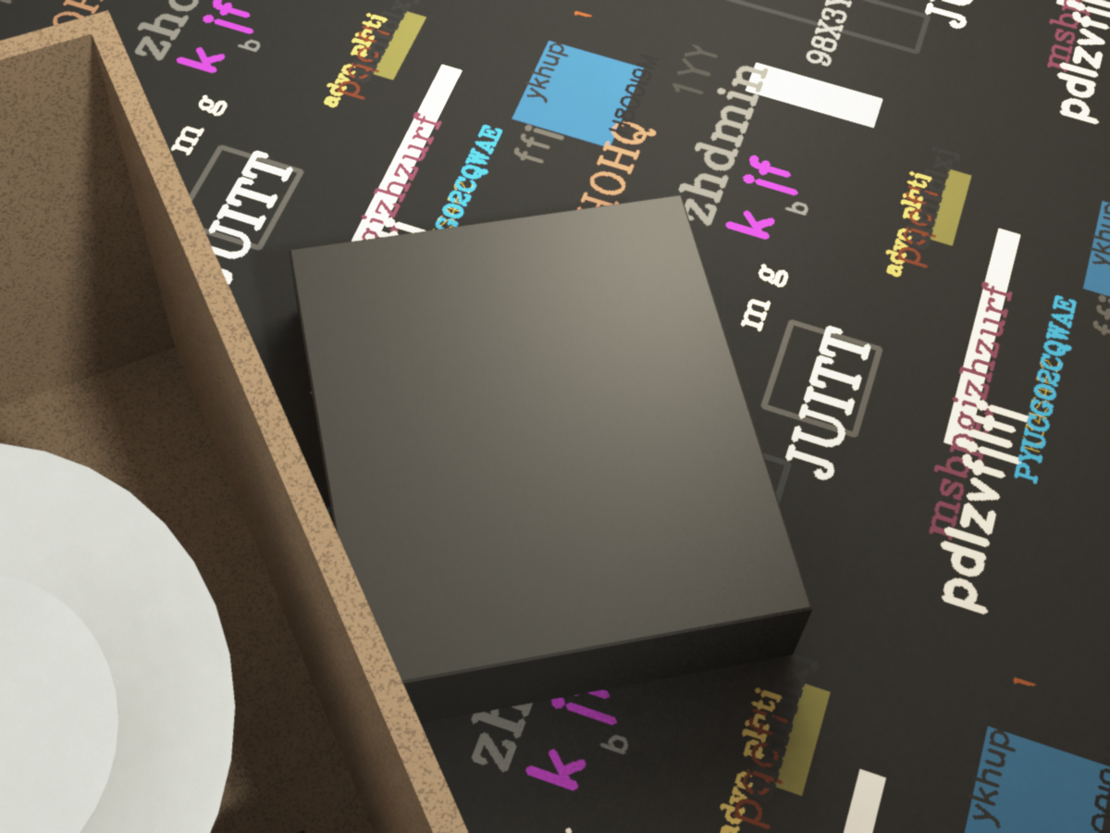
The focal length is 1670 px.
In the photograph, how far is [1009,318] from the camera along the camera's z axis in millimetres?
660

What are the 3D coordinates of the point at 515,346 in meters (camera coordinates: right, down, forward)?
(-0.014, -0.025, 0.594)

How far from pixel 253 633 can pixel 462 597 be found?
8.0 centimetres

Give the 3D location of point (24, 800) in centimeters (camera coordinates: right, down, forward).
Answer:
(-14.6, 10.5, 46.0)

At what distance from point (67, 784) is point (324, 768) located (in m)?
0.11

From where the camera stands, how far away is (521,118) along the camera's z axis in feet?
2.30

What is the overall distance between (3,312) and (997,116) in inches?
16.32

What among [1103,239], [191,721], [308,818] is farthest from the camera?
[1103,239]

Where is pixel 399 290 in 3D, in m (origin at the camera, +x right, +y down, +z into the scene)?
(-0.056, -0.046, 0.605)

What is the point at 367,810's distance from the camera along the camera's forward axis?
0.53 meters

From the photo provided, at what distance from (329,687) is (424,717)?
63mm

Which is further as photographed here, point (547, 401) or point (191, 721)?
point (547, 401)

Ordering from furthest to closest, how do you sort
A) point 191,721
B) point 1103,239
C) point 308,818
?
1. point 1103,239
2. point 308,818
3. point 191,721

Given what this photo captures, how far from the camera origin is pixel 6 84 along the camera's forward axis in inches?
19.26

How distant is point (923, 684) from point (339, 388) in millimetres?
227

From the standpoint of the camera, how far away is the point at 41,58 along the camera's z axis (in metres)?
0.49

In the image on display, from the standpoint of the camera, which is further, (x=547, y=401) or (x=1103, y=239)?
(x=1103, y=239)

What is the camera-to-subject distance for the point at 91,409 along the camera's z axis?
0.61 meters

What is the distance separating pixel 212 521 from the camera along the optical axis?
0.59m

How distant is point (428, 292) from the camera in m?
0.60

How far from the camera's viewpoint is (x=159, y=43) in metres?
0.71

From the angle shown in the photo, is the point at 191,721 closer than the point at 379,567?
Yes

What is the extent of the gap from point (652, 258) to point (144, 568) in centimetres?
23.5
